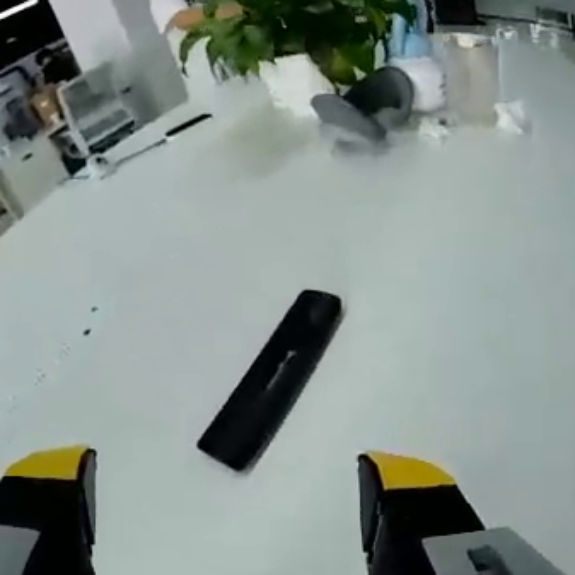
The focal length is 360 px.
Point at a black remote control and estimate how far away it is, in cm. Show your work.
Position in the image: (270, 377)
Opposite edges: (253, 362), (300, 394)
Size in pixels = √((300 − 253)² + (394 − 362)²) = 57 px
Physical size ≈ 4.1 cm
Depth = focal length × physical size / size in pixels = 360 × 4.1 / 57 = 25.9 cm
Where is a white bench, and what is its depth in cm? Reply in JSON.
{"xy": [488, 297], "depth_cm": 23.1}
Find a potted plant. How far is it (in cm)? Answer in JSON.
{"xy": [301, 5], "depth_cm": 40.4}
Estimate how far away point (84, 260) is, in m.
0.487
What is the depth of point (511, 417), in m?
0.164
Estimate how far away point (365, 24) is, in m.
0.410
